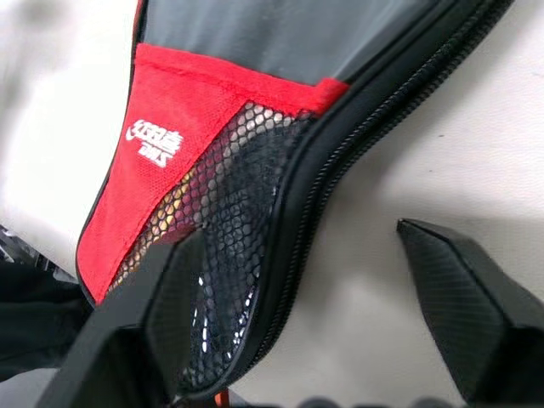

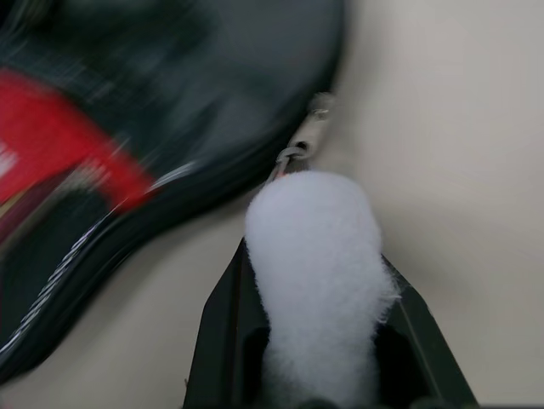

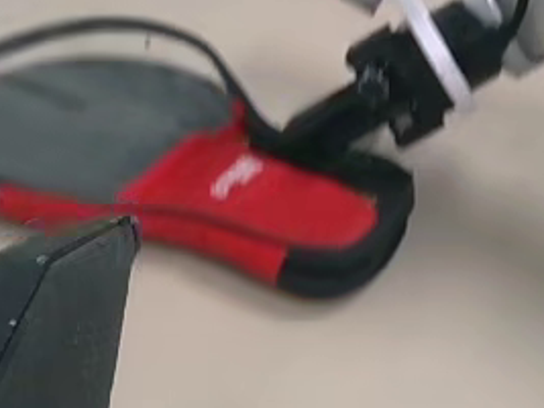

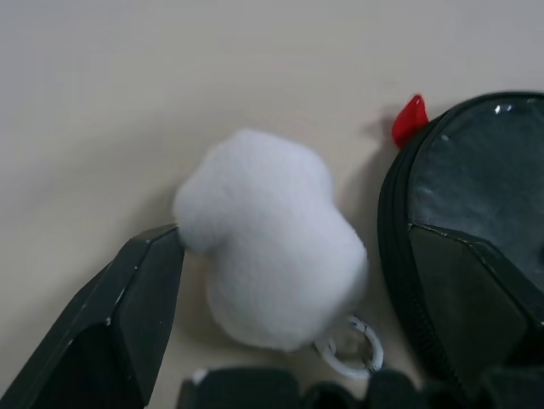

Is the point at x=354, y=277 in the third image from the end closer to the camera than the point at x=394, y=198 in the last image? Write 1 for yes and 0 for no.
1

